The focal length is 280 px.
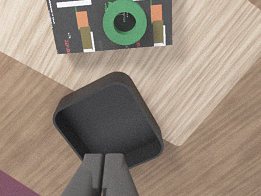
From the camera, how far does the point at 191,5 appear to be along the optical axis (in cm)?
41.1

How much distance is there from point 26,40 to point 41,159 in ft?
0.79

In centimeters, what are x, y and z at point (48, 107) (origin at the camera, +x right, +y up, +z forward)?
(-14.6, -1.7, 48.9)

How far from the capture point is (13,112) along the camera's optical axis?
0.49 meters

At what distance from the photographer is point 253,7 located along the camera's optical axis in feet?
1.36

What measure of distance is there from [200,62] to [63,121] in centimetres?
25.4

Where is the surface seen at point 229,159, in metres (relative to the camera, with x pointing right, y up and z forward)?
(0.195, -0.122, 0.549)

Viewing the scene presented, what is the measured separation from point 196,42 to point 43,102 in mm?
279

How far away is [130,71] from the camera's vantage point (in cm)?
45.9

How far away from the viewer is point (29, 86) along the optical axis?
470 millimetres

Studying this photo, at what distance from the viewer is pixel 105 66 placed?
17.90 inches

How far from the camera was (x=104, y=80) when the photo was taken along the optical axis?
44.1cm

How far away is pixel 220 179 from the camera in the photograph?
0.57m

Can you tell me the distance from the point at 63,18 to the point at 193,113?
27.3 centimetres

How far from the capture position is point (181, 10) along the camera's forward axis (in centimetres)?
41.4

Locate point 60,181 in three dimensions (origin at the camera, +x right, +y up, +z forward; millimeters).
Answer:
(-145, -172, 570)
